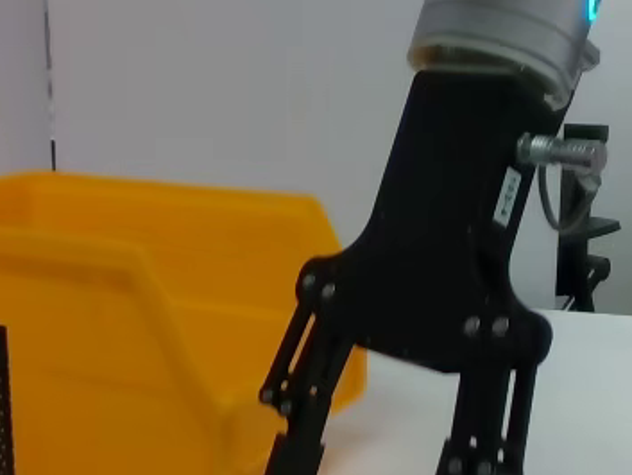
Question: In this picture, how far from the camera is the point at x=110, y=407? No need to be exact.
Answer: 0.45 meters

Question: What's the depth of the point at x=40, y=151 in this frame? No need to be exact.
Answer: 0.88 meters

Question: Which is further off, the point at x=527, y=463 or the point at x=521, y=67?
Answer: the point at x=527, y=463

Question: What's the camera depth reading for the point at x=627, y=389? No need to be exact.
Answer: 0.62 meters

